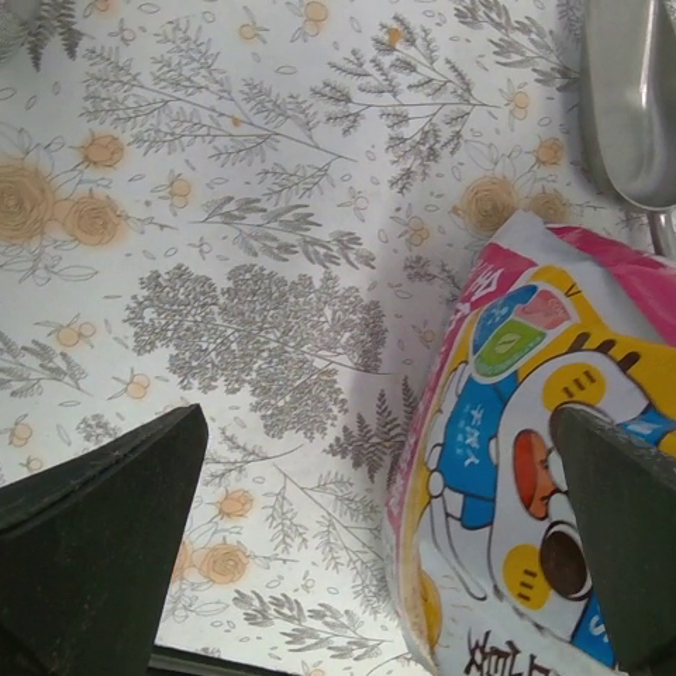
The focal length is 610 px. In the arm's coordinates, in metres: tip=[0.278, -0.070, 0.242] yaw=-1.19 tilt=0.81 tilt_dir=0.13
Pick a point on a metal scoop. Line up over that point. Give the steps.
Metal scoop: at (645, 126)
Where the gripper would land: (288, 339)
Offset right in the picture: about 0.241 m
Offset up in the picture: about 0.143 m
Picture right, in the arm's axes = (cos(yaw), sin(yaw)) = (cos(-1.19), sin(-1.19)) = (0.372, -0.928)
Picture up, in the arm's axes = (-sin(yaw), cos(yaw)) = (0.928, 0.372)
Move = offset right * picture right + offset up * picture up = 0.241 * (0.372, -0.928) + 0.143 * (0.928, 0.372) = (0.222, -0.170) m
Goal = tip + move = (0.278, -0.070) + (0.222, -0.170) = (0.500, -0.240) m
Distance to move = sqrt(0.222^2 + (-0.170)^2) = 0.280 m
Already lined up (within 0.02 m)? 0.280 >= 0.02, so no
